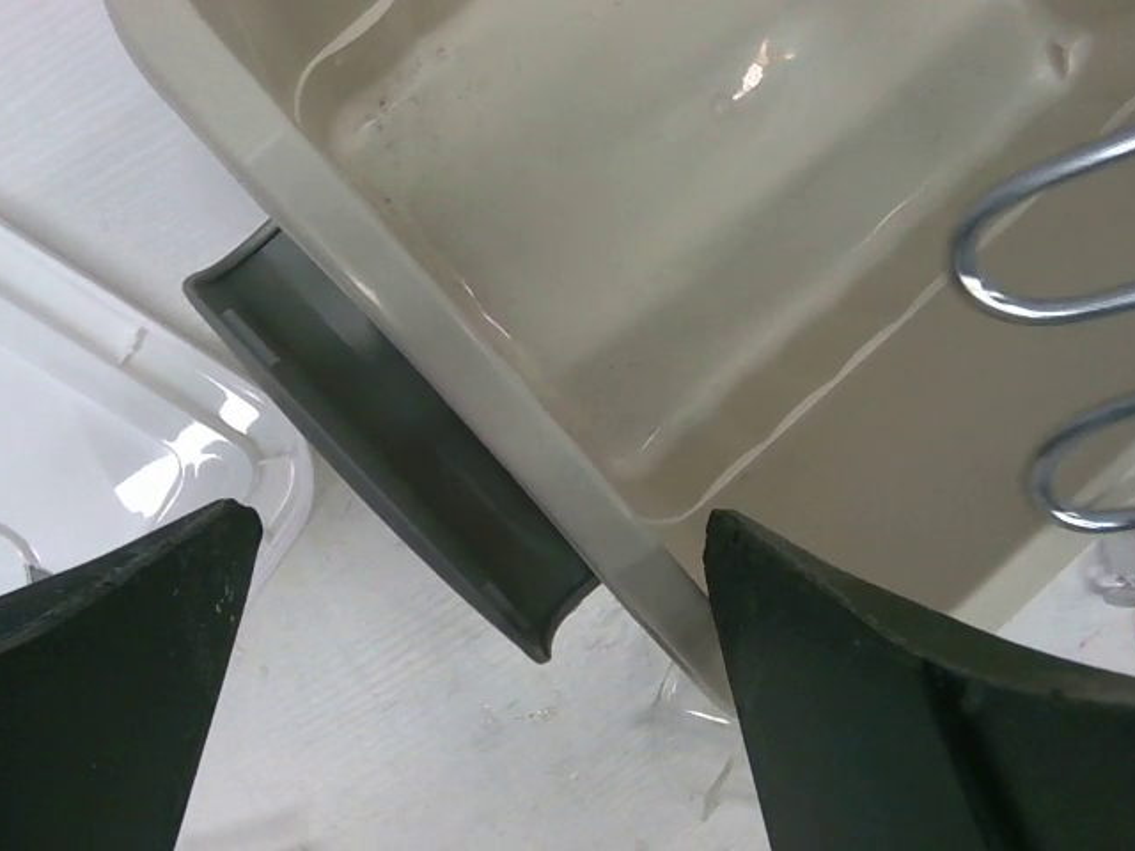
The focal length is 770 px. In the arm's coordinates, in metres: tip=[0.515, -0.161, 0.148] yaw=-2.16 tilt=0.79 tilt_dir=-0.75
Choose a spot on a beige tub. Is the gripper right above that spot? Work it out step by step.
Beige tub: at (630, 195)
Where the gripper would land: (473, 516)
Error right in the picture ≈ 0.070 m
Error up in the picture ≈ 0.089 m
Picture right, in the arm's axes = (cos(yaw), sin(yaw)) = (cos(-2.16), sin(-2.16)) = (-0.556, -0.831)
Picture up, in the arm's axes = (-sin(yaw), cos(yaw)) = (0.831, -0.556)
Move = error right · picture right + error up · picture up = 0.070 · (-0.556, -0.831) + 0.089 · (0.831, -0.556) = (0.035, -0.108) m
Target = tip + move = (0.515, -0.161) + (0.035, -0.108) = (0.550, -0.269) m
Length of the move = √(0.035² + (-0.108)²) = 0.114 m
Lined up (within 0.02 m)? 0.114 ≥ 0.02, so no
